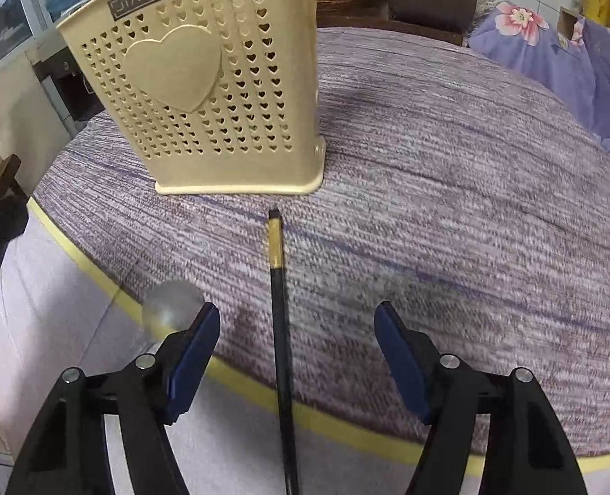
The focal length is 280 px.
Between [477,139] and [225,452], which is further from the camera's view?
[477,139]

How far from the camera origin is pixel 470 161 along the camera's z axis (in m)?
0.18

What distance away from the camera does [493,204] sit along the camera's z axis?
0.16 m

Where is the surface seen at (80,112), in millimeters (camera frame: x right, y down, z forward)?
(-841, -497, 694)

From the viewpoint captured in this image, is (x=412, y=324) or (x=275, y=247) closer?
(x=412, y=324)

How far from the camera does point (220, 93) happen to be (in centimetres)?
12.0

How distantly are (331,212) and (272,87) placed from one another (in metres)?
0.08

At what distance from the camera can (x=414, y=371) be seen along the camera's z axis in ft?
0.24

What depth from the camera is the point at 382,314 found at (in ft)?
0.34

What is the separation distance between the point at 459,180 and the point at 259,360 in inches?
6.91

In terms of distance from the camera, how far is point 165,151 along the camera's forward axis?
0.16 m

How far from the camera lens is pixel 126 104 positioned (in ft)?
0.41

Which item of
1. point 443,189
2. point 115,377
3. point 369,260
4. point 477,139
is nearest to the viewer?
point 115,377

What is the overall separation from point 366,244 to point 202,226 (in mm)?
105

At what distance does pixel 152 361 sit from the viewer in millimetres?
74

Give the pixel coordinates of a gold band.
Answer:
(276, 244)

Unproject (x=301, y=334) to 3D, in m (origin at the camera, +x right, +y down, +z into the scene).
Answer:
(-0.002, 0.044, 0.134)

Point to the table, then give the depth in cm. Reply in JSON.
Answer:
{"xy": [454, 196], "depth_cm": 16.8}

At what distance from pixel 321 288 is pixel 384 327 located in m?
0.05
